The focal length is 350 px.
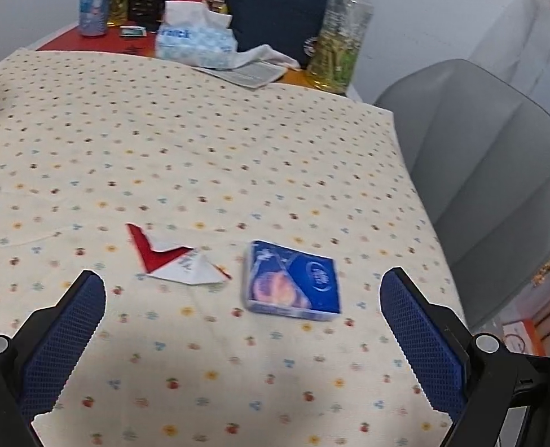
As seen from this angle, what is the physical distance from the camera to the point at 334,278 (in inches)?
10.75

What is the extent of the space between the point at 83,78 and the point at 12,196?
0.887ft

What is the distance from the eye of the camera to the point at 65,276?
22.3 centimetres

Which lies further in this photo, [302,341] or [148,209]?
[148,209]

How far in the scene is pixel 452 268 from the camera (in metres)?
0.626

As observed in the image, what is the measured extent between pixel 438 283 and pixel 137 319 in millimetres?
279

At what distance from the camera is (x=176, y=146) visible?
367mm

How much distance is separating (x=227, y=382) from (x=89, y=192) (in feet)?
0.672

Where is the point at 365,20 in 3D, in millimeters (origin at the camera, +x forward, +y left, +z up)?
(526, -170, 353)

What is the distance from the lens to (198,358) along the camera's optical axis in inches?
8.48

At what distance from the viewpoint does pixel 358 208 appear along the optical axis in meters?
0.376

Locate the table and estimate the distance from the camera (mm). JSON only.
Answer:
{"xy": [140, 165], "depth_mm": 332}

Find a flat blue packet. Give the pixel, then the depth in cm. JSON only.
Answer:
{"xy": [291, 277], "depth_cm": 25.7}

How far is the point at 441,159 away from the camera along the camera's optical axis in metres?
0.647

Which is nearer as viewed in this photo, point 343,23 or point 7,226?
point 7,226

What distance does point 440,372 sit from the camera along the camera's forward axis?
0.076 meters

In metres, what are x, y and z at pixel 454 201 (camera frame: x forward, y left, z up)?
(0.637, -0.366, 0.033)

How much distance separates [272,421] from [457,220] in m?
0.578

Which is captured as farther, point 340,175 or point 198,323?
point 340,175
